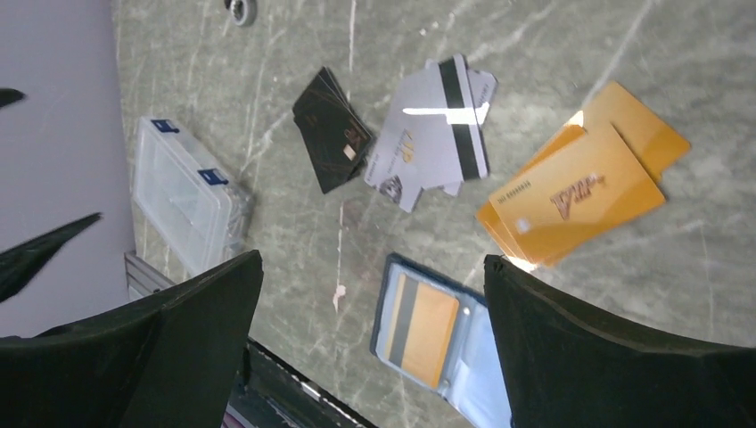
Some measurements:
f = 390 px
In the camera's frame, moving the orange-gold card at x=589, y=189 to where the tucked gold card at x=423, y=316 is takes 0.091 metres left, 0.097 metres down and 0.081 metres forward.
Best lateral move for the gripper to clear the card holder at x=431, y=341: left.
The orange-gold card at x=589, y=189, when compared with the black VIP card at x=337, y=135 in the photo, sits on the right.
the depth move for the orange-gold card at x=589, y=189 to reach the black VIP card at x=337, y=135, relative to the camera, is farther
